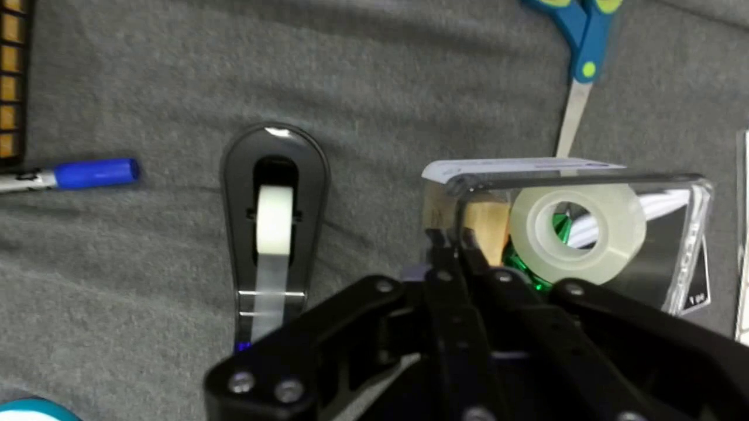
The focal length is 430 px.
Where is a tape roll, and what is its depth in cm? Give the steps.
Position in the image: (557, 262)
Endpoints: (510, 237), (645, 233)
Apparent span = sqrt((645 - 510)**2 + (237 - 233)**2) = 135 px
Real span ~ 5.7 cm
Distance from the camera = focal length * real span / apparent span = 430 * 5.7 / 135 = 18.2 cm
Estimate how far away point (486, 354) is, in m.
0.09
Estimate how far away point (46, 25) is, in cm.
26.1
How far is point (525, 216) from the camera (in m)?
0.19
